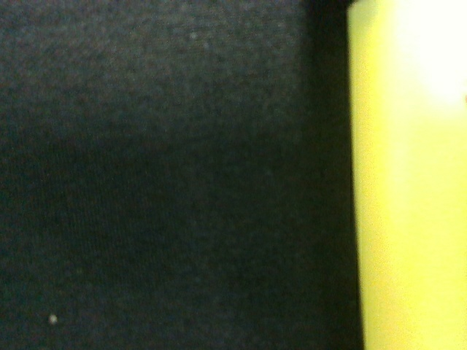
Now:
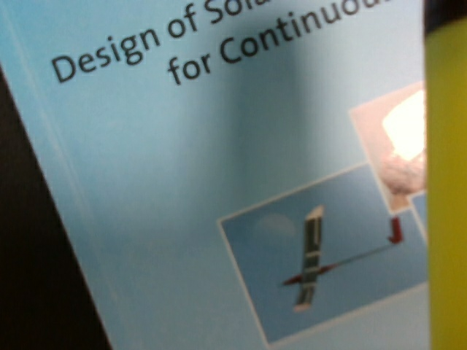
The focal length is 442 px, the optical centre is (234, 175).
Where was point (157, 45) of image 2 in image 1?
out of view
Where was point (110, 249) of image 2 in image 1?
out of view
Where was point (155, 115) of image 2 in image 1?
out of view
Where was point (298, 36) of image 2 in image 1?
out of view
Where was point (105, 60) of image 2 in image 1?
out of view
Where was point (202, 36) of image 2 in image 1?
out of view
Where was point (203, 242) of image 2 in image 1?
out of view
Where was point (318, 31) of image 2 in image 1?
out of view
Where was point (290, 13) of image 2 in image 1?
out of view
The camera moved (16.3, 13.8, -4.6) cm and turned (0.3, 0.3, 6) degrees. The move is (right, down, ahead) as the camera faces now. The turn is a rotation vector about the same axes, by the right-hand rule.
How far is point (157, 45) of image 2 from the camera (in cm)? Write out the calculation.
In image 1: out of view, so can't triangulate
Depth by eye: about 10.3 cm
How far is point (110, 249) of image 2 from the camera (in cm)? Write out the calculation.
In image 1: out of view, so can't triangulate
Depth by eye: about 10.2 cm
